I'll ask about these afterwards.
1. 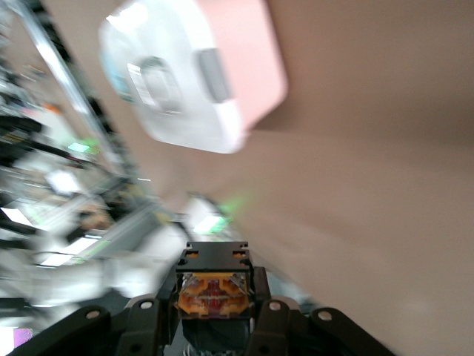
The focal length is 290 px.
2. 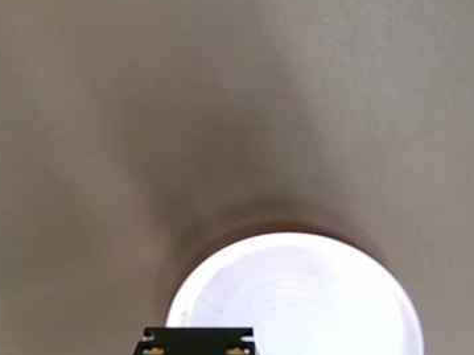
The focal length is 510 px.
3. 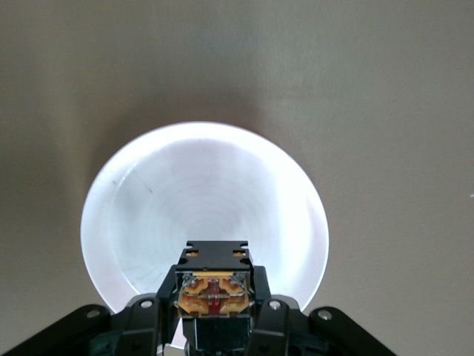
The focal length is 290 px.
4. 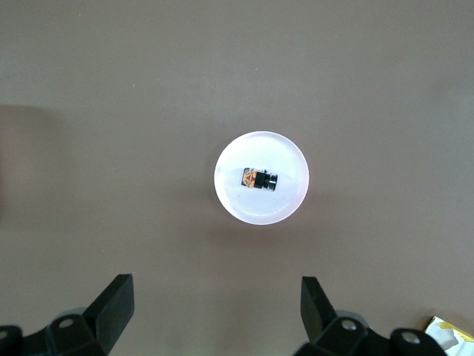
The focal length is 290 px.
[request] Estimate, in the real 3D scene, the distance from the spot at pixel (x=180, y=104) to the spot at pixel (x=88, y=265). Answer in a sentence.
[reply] A straight line from the spot at pixel (x=180, y=104) to the spot at pixel (x=88, y=265) would be 39.6cm long.
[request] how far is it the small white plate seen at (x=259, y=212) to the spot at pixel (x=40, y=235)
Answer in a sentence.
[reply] The distance of the small white plate seen at (x=259, y=212) from the spot at pixel (x=40, y=235) is about 46.9cm.
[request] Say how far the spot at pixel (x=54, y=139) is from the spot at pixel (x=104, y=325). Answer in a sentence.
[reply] Taking depth into account, the spot at pixel (x=54, y=139) and the spot at pixel (x=104, y=325) are 57.3cm apart.
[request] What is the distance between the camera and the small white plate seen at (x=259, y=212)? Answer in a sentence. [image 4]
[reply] The camera sees the small white plate seen at (x=259, y=212) at a depth of 58.3cm.
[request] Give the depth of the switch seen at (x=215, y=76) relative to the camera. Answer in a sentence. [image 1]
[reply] The range from the camera to the switch seen at (x=215, y=76) is 35.2cm.
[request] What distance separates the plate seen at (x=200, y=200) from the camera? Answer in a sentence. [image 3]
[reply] Seen from the camera, the plate seen at (x=200, y=200) lies at a depth of 21.9cm.
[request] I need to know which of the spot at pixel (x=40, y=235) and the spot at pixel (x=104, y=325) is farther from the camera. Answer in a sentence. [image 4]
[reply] Seen from the camera, of the spot at pixel (x=40, y=235) and the spot at pixel (x=104, y=325) the further one is the spot at pixel (x=40, y=235).
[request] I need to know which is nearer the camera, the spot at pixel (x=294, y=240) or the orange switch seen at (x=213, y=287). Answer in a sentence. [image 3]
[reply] Comparing how far the spot at pixel (x=294, y=240) and the orange switch seen at (x=213, y=287) are from the camera, the nearer is the orange switch seen at (x=213, y=287).
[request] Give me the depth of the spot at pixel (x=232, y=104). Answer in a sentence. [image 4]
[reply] Along the camera's viewing axis, the spot at pixel (x=232, y=104) is 55.5cm out.
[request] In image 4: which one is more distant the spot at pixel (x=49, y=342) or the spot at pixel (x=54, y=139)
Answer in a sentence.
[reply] Of the spot at pixel (x=49, y=342) and the spot at pixel (x=54, y=139), the one sitting further away is the spot at pixel (x=54, y=139).
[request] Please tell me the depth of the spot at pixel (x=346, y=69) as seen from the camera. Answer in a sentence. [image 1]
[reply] From the lens, the spot at pixel (x=346, y=69) is about 37.9cm away.
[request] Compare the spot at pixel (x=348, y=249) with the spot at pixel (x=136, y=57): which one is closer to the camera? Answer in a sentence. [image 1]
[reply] Of the two, the spot at pixel (x=348, y=249) and the spot at pixel (x=136, y=57), the one nearest the camera is the spot at pixel (x=136, y=57).
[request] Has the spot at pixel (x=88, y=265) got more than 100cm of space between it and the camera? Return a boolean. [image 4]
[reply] False
